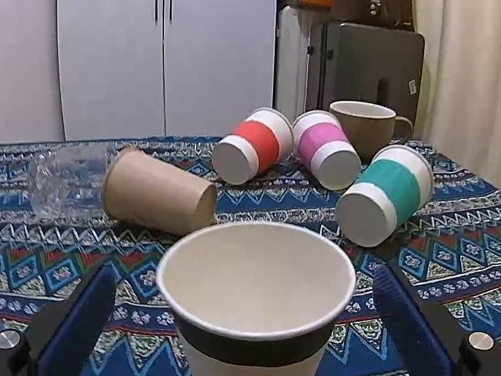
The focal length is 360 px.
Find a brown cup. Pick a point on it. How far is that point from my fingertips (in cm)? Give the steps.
Where the fingertips would meet: at (244, 264), depth ≈ 13.1 cm
Brown cup: at (150, 193), depth ≈ 28.4 cm
Ahead = object depth - fingertip depth = 28.4 - 13.1 = 15.3 cm
Right of the fingertips ≈ -7.7 cm
Down from the fingertips ≈ -1.7 cm
Total distance = √(ahead² + right² + down²) = √(15.3² + (-7.7)² + (-1.7)²) = 17.2 cm
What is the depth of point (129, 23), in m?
1.395
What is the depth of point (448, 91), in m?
1.030
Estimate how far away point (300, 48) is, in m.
1.361
